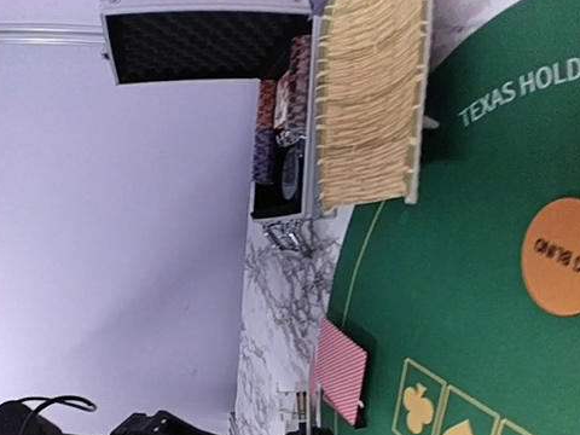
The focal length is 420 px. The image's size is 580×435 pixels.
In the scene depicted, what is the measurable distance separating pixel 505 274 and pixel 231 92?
0.649 m

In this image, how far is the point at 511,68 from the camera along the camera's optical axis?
183 millimetres

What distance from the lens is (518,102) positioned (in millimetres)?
179

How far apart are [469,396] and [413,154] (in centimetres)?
13.4

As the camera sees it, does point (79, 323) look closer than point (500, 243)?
No

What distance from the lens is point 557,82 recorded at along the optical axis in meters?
0.155

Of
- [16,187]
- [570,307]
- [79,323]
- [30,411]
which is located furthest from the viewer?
[79,323]

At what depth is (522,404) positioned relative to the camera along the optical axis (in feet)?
0.519

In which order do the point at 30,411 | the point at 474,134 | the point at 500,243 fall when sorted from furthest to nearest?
the point at 30,411, the point at 474,134, the point at 500,243

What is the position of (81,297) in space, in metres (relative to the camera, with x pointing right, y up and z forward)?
(-0.393, -0.147, 0.707)

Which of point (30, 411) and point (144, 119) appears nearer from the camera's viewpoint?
point (30, 411)

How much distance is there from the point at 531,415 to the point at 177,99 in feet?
2.328

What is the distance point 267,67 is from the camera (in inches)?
20.49

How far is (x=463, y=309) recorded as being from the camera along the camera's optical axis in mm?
208

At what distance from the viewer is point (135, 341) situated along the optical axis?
748 millimetres

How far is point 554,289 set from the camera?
14.9cm

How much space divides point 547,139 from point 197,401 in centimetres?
82.4

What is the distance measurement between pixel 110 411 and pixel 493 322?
32.07 inches

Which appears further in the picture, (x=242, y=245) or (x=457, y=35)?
(x=242, y=245)

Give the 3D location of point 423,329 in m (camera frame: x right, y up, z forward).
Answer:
(0.082, -0.068, 0.241)

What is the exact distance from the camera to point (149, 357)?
0.758 m

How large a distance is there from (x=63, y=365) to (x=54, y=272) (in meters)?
0.192

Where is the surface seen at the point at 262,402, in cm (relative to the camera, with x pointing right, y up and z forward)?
(-4.2, -27.7, 58.1)
